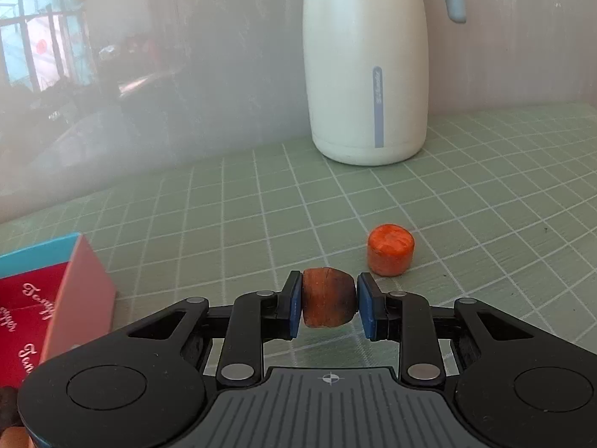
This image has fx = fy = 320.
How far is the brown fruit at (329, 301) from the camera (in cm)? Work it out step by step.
Real size ≈ 2.6 cm
Edge pixels: (328, 267), (330, 326)
Size in pixels = √((330 − 328)² + (326 − 267)²) = 59 px
Depth = focal length × real size / size in pixels = 320 × 2.6 / 59 = 14.1 cm
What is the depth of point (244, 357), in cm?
6.7
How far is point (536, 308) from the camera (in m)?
0.16
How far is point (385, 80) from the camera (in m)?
0.27
